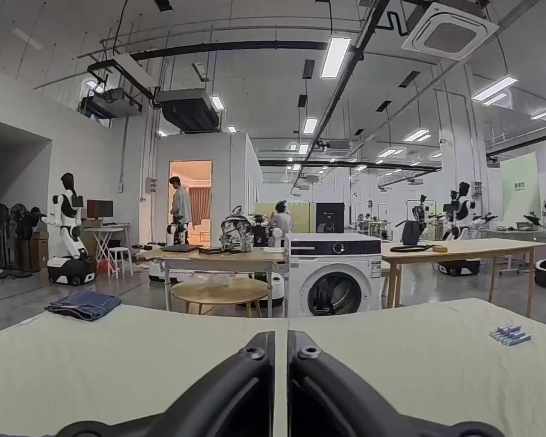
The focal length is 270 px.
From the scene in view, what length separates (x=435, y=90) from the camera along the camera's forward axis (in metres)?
6.14

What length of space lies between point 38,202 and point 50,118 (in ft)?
5.20

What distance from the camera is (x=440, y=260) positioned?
1.63 metres

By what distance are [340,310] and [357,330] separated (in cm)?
77.4

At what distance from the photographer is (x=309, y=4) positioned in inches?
172.60

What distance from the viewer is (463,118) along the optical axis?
18.851 feet

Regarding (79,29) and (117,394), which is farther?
(79,29)

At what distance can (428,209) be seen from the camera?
20.850 feet

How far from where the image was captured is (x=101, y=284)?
333.7 cm

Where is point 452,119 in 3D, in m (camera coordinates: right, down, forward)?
(4.758, -2.603, 5.829)

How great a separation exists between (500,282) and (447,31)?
3.63 meters

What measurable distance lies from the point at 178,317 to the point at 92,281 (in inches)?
132.90

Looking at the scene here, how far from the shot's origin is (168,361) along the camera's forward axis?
2.243ft

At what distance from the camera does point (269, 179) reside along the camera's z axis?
8647 millimetres

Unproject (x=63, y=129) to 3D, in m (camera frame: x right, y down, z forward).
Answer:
(-4.116, -1.723, 4.096)

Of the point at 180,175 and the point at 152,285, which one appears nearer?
the point at 152,285

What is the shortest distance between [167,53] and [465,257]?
4.88 m

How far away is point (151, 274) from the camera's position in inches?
151.57

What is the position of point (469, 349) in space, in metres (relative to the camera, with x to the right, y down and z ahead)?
(0.632, 0.428, 0.656)

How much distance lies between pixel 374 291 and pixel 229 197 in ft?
17.79

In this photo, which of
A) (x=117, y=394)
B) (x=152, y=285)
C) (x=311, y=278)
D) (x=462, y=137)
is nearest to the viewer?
(x=117, y=394)

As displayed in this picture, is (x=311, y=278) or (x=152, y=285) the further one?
(x=152, y=285)

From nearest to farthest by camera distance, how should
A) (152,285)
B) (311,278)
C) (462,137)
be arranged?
(311,278)
(152,285)
(462,137)
